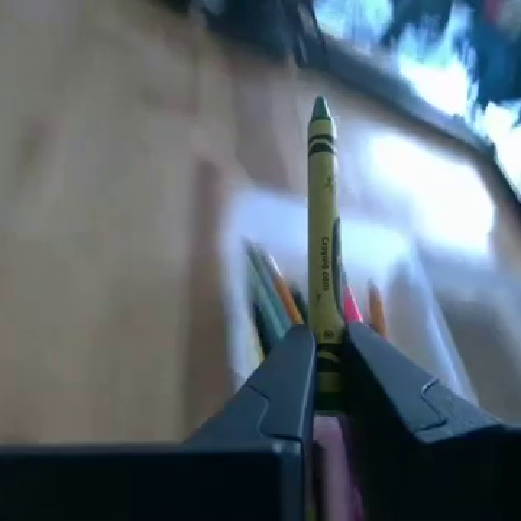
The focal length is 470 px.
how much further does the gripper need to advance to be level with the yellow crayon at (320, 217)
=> 0.5in
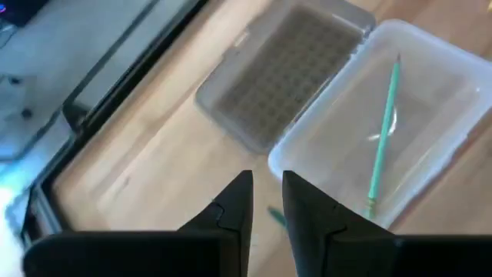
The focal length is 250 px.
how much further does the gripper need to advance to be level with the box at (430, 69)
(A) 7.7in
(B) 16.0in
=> (A) 7.7in
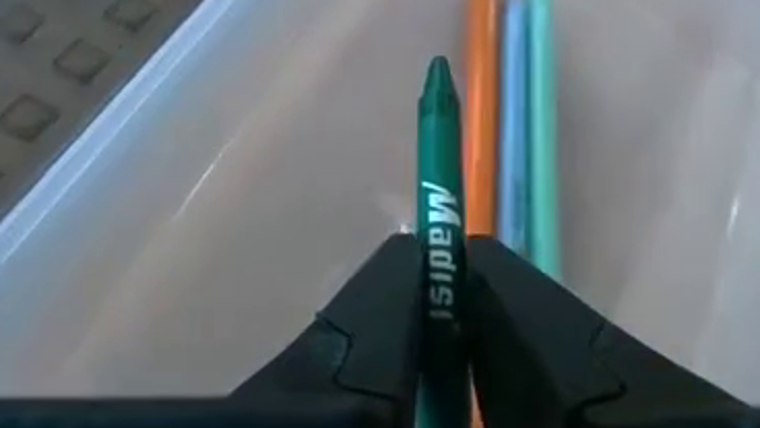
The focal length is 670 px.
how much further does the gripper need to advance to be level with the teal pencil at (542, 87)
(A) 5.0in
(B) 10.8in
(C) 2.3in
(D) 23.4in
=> (C) 2.3in
